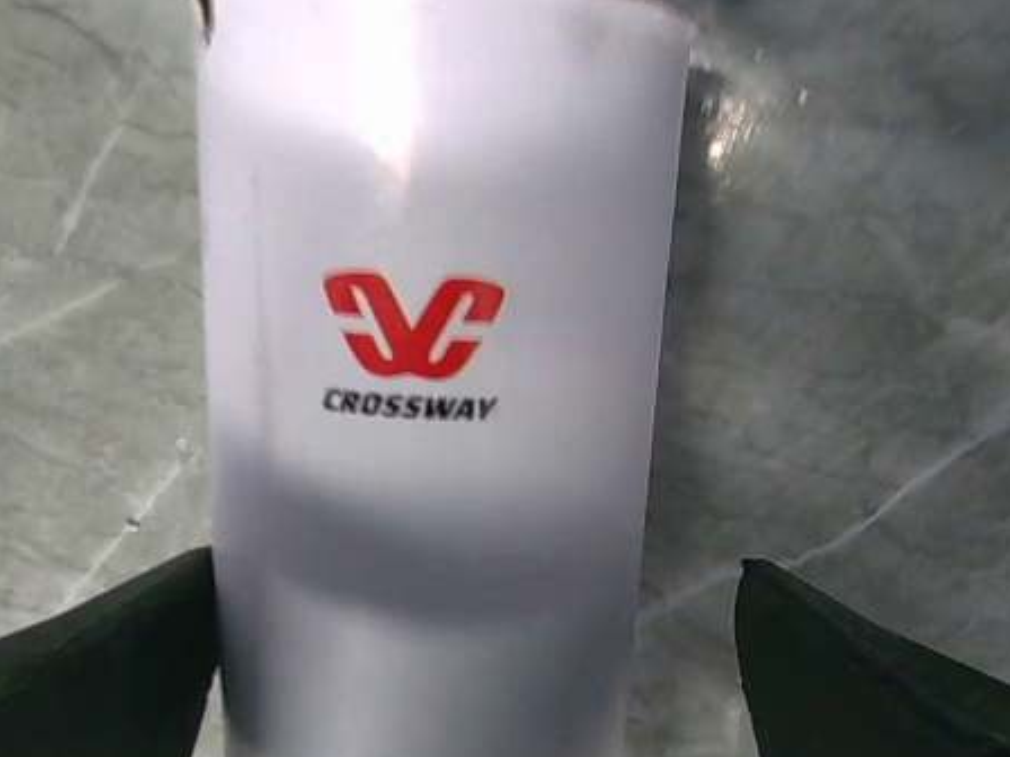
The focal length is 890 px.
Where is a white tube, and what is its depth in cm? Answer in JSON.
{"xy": [440, 145], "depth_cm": 9.4}
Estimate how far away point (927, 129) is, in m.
0.137
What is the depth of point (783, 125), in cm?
14.3
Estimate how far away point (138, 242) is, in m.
0.179
